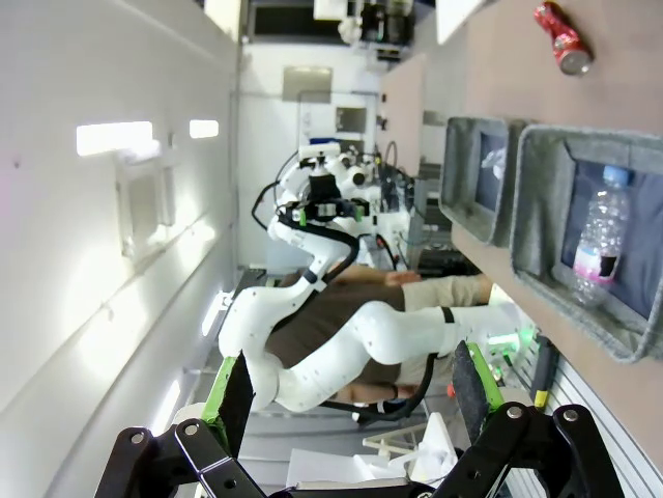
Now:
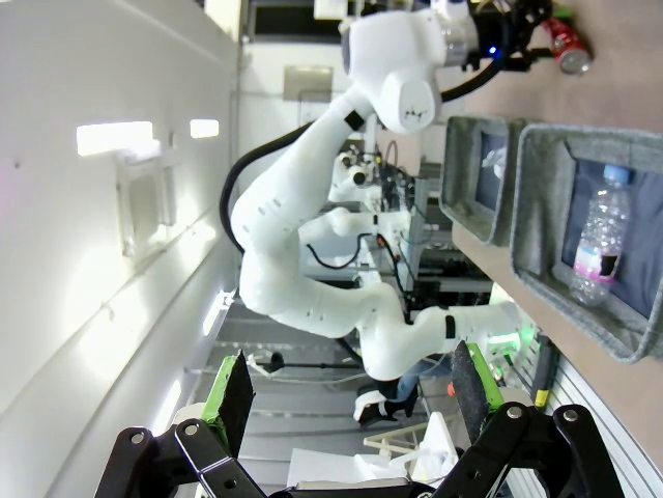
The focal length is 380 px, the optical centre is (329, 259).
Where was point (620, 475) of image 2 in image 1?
[619, 476]
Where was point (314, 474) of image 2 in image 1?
[313, 474]
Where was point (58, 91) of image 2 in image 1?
[58, 91]
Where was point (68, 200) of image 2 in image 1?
[68, 200]
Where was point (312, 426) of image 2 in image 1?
[311, 427]
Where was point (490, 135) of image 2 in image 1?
[490, 136]
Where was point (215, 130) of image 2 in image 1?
[215, 130]
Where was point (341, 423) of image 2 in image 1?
[339, 424]
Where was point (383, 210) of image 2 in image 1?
[383, 210]
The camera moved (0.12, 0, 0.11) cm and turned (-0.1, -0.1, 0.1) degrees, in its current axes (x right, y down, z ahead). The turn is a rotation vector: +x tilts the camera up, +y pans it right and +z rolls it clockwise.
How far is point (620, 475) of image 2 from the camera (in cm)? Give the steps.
In image 1: (619, 476)
Lens distortion: too large to triangulate
Estimated depth ≈ 42.3 cm
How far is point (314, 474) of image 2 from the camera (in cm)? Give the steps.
In image 1: (313, 474)
Lens distortion: too large to triangulate
Estimated depth ≈ 102.2 cm
